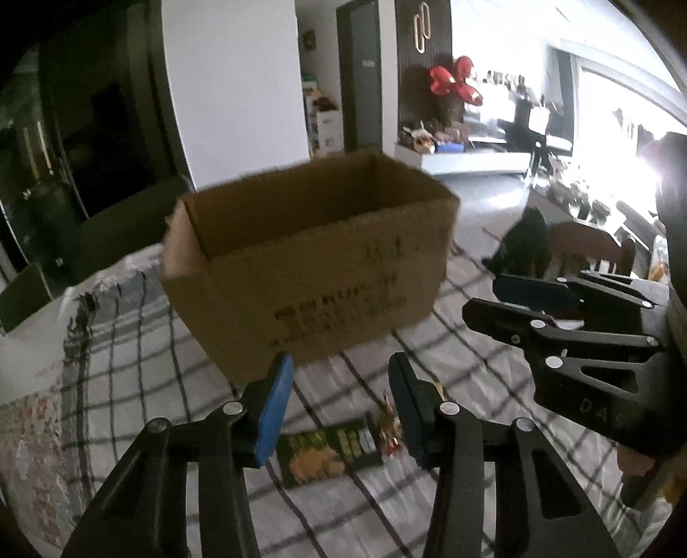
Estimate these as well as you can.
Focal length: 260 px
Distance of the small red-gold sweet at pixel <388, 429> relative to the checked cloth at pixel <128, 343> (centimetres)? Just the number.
35.3
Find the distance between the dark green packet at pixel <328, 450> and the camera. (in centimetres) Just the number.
18.8
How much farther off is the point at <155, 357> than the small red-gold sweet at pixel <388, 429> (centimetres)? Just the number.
7.1
